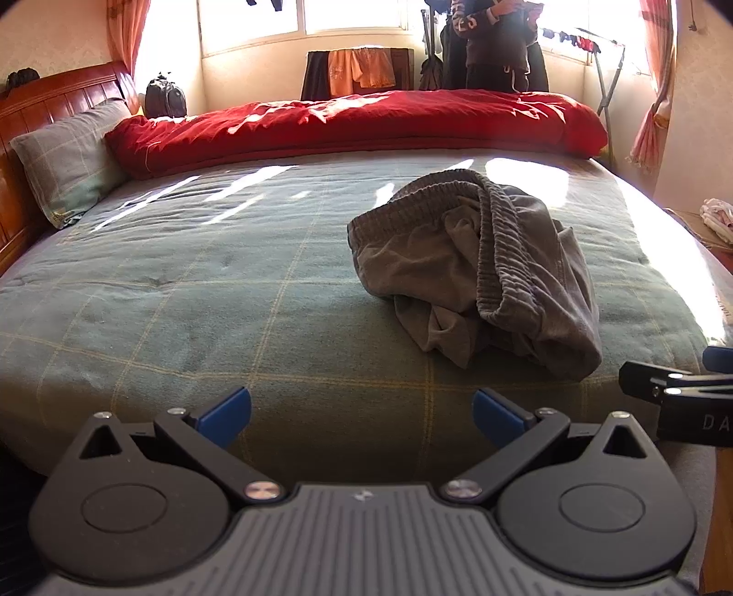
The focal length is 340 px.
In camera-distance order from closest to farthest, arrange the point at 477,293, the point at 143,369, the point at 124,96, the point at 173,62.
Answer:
the point at 477,293
the point at 143,369
the point at 124,96
the point at 173,62

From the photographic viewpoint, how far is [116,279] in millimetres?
441

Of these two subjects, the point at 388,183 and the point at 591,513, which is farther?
the point at 388,183

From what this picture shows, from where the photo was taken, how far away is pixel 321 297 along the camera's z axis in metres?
0.382

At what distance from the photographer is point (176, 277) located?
0.434 meters

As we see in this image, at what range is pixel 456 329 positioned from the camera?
0.918 feet

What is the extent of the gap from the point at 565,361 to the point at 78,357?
0.530 m

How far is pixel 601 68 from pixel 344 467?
3.058 metres

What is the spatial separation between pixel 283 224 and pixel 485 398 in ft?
1.585

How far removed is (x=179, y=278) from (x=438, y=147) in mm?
801

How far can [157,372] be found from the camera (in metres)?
0.305

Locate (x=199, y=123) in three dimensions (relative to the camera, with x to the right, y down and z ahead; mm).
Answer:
(-607, -695, 1035)

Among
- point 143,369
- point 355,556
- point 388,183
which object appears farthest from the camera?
point 388,183

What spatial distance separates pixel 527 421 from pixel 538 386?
22.1 centimetres

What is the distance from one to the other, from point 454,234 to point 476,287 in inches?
2.16

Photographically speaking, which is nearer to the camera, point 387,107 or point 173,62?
point 387,107

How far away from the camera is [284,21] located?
1828 mm

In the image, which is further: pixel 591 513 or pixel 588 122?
pixel 588 122

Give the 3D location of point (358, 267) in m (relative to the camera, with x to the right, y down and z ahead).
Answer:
(-0.004, -0.045, 0.358)

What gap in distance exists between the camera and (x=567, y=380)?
281 millimetres

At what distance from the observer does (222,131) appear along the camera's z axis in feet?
2.971

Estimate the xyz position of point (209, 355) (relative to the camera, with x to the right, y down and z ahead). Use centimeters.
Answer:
(-15.5, 4.7, 32.1)

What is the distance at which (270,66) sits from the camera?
2.037m
